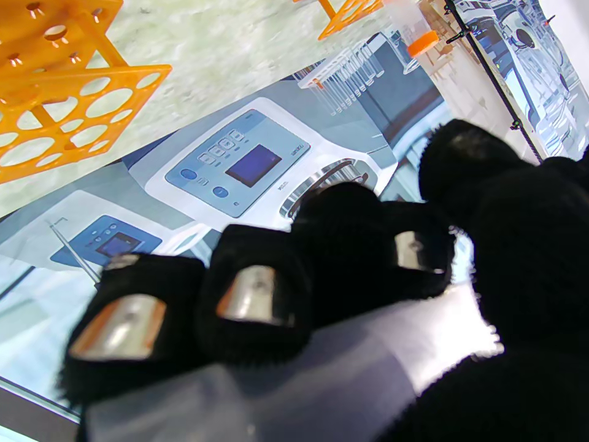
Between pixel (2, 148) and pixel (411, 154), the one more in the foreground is pixel (2, 148).
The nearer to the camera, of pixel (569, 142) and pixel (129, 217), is pixel (129, 217).
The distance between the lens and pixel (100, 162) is 44.0 cm.
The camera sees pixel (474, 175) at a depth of 7.5 cm.
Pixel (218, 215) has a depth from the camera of 67.9 cm.
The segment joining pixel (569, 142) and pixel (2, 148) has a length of 229.6 cm.
